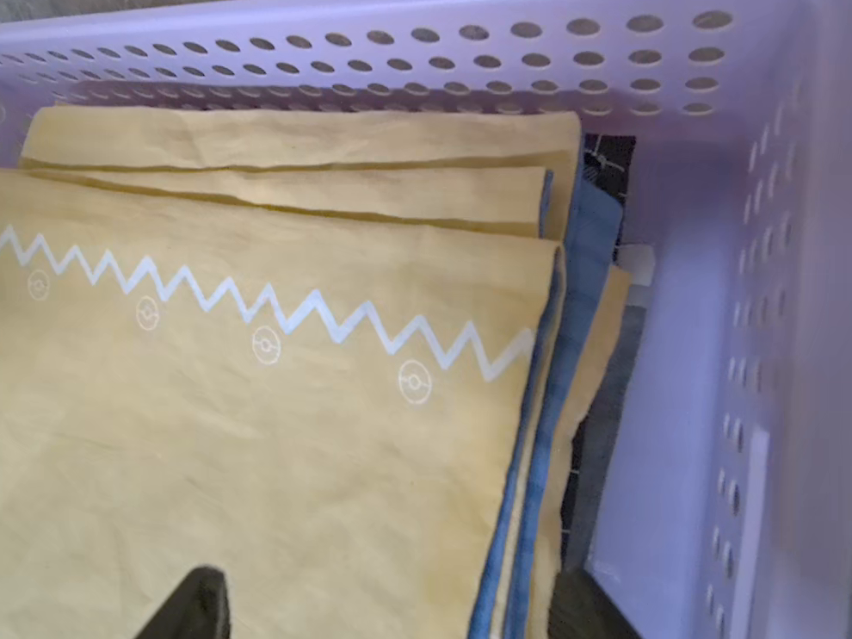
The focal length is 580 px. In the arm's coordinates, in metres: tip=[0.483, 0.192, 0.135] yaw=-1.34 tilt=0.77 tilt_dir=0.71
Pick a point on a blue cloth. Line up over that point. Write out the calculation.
Blue cloth: at (538, 466)
Going straight down, the gripper lands at: (464, 531)
Gap right in the image ≈ 0.018 m
Gap up in the image ≈ 0.015 m
Image right, in the arm's axes = (cos(yaw), sin(yaw)) = (cos(-1.34), sin(-1.34)) = (0.229, -0.973)
Image up, in the arm's axes = (-sin(yaw), cos(yaw)) = (0.973, 0.229)
Move = gap right × image right + gap up × image up = 0.018 × (0.229, -0.973) + 0.015 × (0.973, 0.229) = (0.019, -0.014) m
New position = tip + move = (0.483, 0.192) + (0.019, -0.014) = (0.502, 0.178) m
Length of the move = √(0.019² + (-0.014)²) = 0.024 m
Lined up already (within 0.02 m)? 0.024 ≥ 0.02, so no
